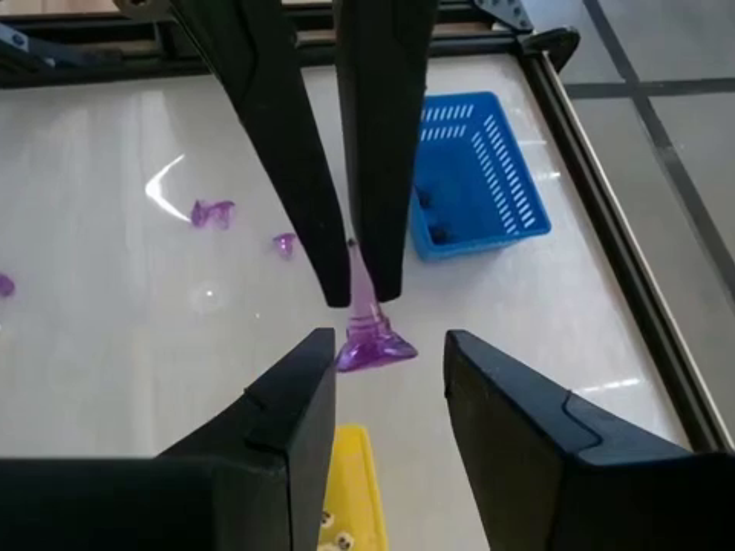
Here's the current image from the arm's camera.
What's the distance between point [548, 107] and point [58, 133] in cm? Format: JSON -> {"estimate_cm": 49.4}
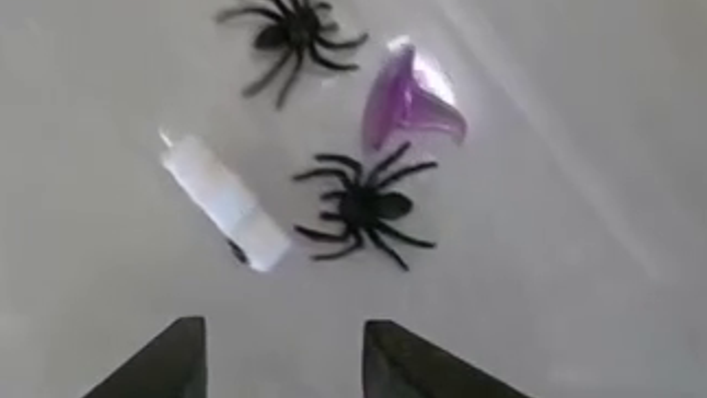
What's the distance between point [694, 322] and point [318, 313] in cm? Format: JSON -> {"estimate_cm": 8.5}
